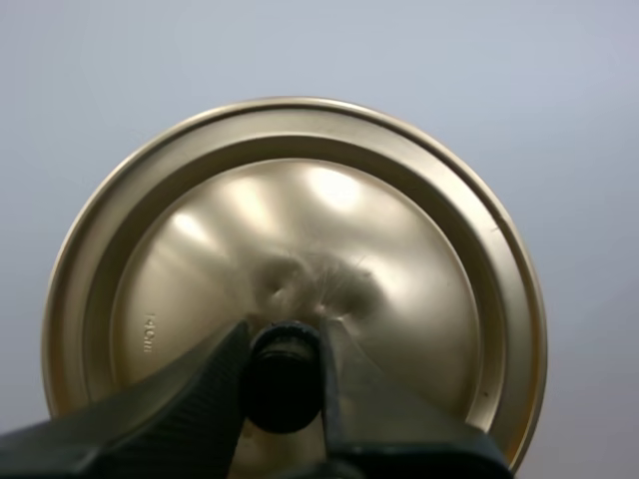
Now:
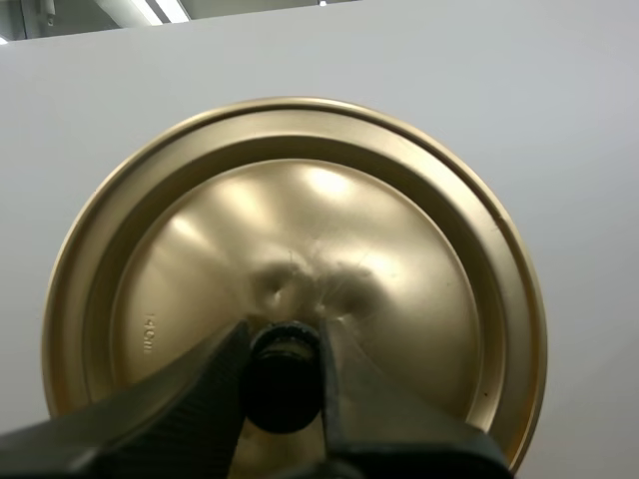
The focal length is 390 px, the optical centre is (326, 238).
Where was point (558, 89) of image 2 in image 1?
[566, 36]
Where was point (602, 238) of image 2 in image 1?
[598, 196]
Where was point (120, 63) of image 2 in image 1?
out of view
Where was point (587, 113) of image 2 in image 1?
[595, 64]
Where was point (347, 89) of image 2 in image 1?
[342, 26]
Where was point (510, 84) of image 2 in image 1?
[516, 29]
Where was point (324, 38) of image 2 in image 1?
out of view
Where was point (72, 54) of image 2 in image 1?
out of view
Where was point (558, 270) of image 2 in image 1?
[551, 228]
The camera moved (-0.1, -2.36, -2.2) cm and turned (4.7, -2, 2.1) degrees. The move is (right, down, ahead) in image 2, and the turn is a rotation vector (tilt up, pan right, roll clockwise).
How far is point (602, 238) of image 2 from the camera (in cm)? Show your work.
Match in image 1: (598, 196)
Lens distortion: small
Corrected for the turn = (598, 196) rotated by (-4.7, 2, -2.1) degrees = (616, 217)
Parallax in y = 217 - 238 = -21 px
Pixels from centre = 217 - 238 = -21 px
Depth = (focal length · move down - pixels from centre · move ahead) / parallax = (390 · (-2.36) - (-21) · (-2.2)) / (-21) = (-920.4 - 46.2) / (-21) = -966.6 / (-21) = 46.0 cm
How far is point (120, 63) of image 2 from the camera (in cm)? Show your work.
Match in image 1: out of view, so can't triangulate
Estimated depth ≈ 55.2 cm
